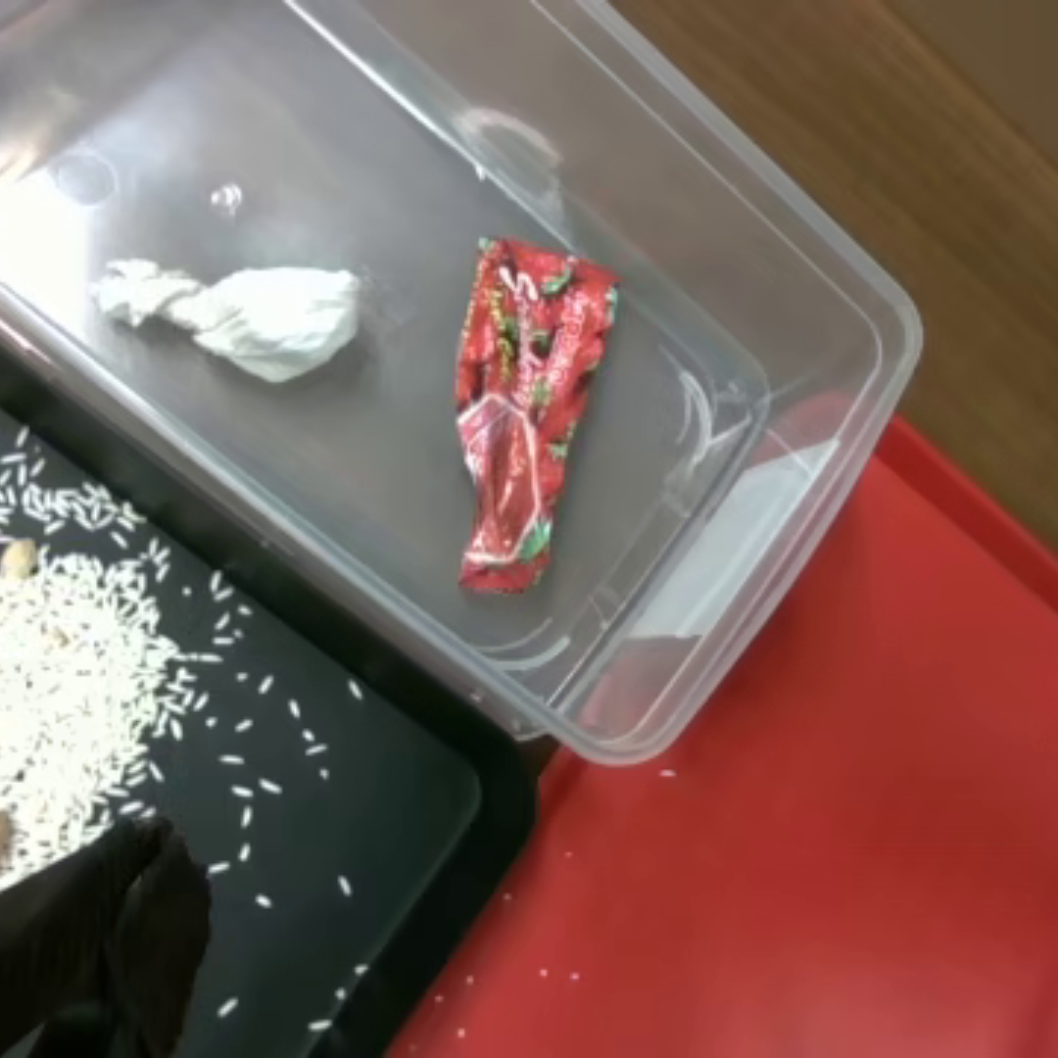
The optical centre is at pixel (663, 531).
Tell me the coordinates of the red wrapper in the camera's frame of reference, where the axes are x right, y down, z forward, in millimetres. (-44, -86, 363)
